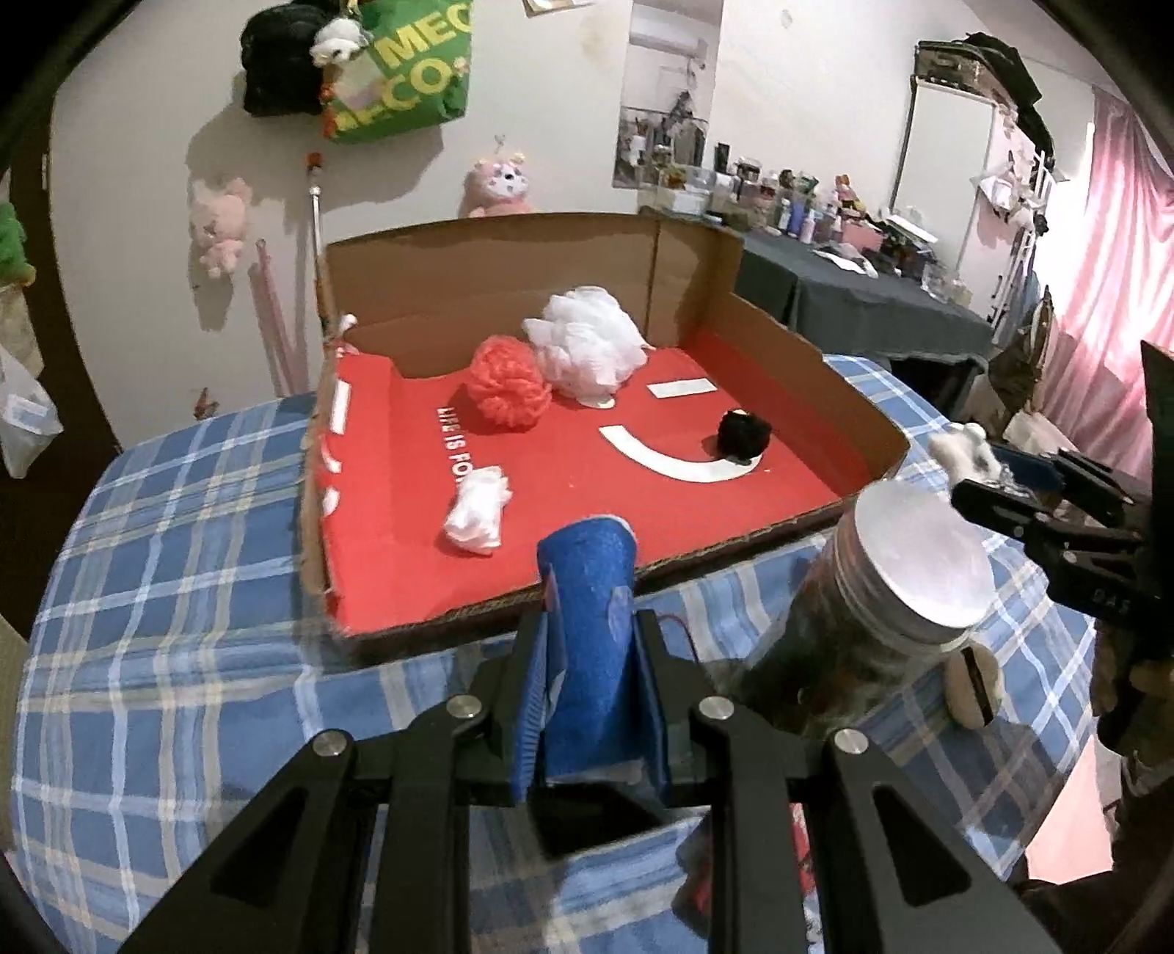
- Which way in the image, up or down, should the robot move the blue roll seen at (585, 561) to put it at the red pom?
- up
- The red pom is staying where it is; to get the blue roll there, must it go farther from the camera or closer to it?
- farther
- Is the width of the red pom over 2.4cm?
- yes
